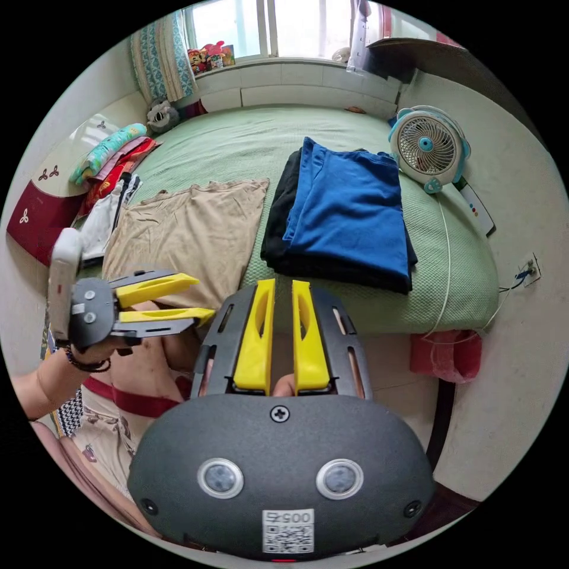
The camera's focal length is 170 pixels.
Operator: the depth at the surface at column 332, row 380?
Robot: 61 mm
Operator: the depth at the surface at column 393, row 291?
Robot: 260 mm
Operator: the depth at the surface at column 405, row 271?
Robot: 231 mm
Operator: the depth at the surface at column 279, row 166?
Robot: 395 mm
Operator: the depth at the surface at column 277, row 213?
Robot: 259 mm
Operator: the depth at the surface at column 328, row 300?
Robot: 96 mm
